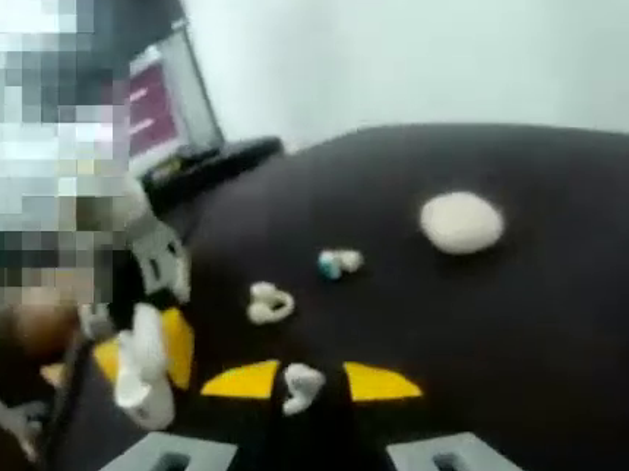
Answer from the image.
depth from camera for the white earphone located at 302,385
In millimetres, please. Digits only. 123
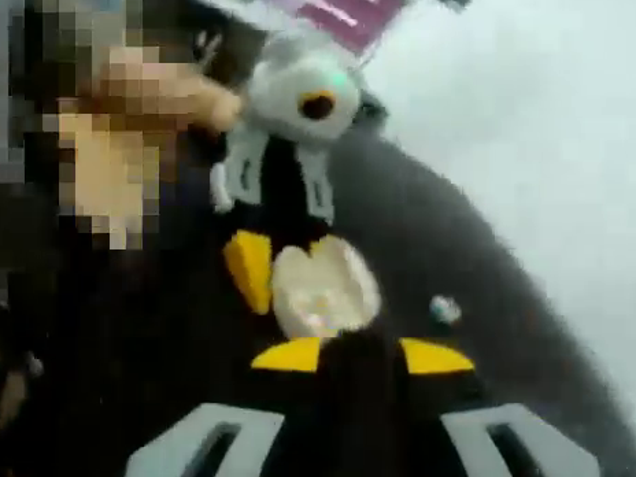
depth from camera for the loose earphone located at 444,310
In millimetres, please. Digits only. 246
